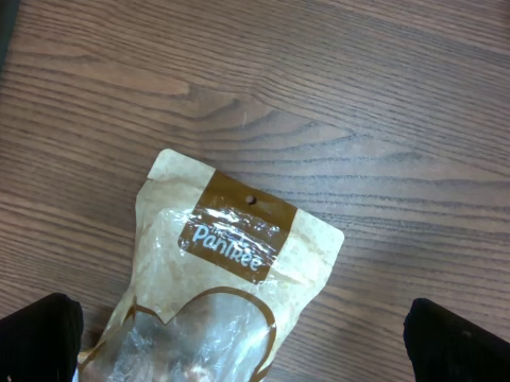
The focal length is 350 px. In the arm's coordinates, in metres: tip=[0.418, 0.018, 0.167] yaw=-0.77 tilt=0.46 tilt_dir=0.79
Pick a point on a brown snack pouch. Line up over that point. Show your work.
Brown snack pouch: at (236, 253)
Spot straight below the gripper: (237, 240)
Error right in the picture ≈ 0.001 m
Error up in the picture ≈ -0.009 m
Picture right, in the arm's axes = (cos(yaw), sin(yaw)) = (cos(-0.77), sin(-0.77)) = (0.718, -0.696)
Picture up, in the arm's axes = (-sin(yaw), cos(yaw)) = (0.696, 0.718)
Move = error right × picture right + error up × picture up = 0.001 × (0.718, -0.696) + (-0.009) × (0.696, 0.718) = (-0.006, -0.007) m
New position = tip + move = (0.418, 0.018) + (-0.006, -0.007) = (0.412, 0.011) m
Distance to move = √((-0.006)² + (-0.007)²) = 0.009 m
Lined up already (within 0.02 m)? 0.009 < 0.02, so yes
